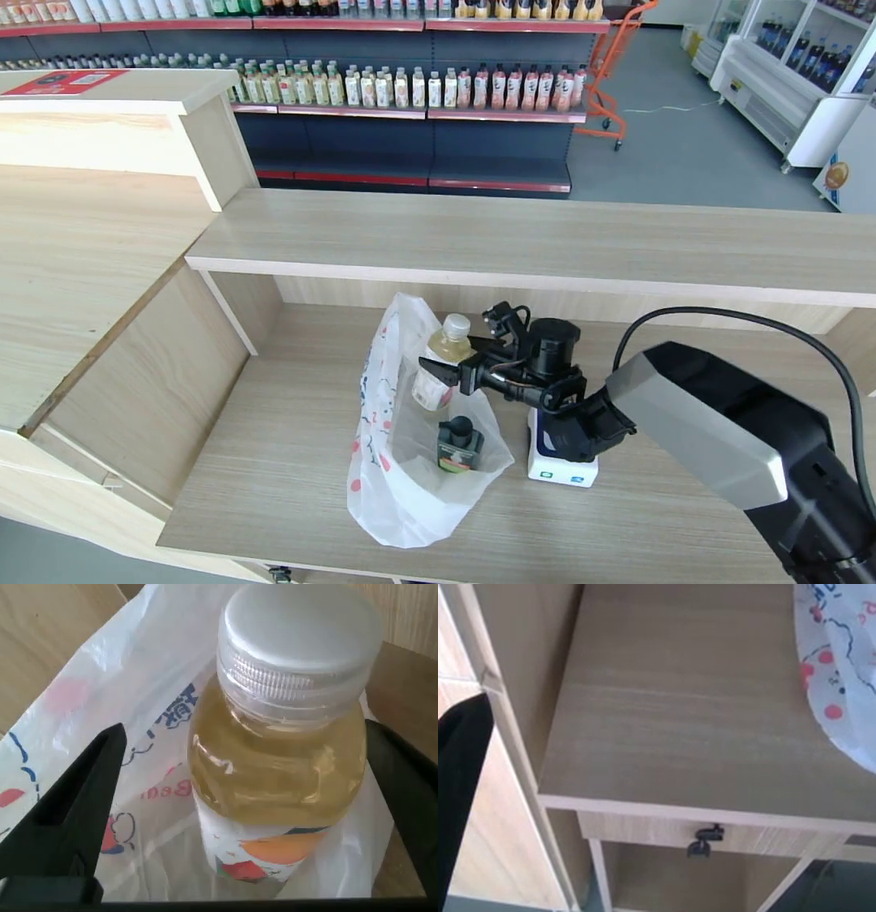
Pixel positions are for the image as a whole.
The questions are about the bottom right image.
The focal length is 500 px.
Please verify whether the lens is less than 8 inches from the bag at pixel column 860, row 613.
[A] No [B] Yes
-> [A] No
For the log: distance between the surface at column 804, row 833 and the bag at pixel column 860, row 613?
[A] 8 inches [B] 16 inches
-> [A] 8 inches
How far back from the lens is the surface at column 507, row 599?
[A] 151 inches [B] 15 inches [C] 70 inches [D] 33 inches
-> [B] 15 inches
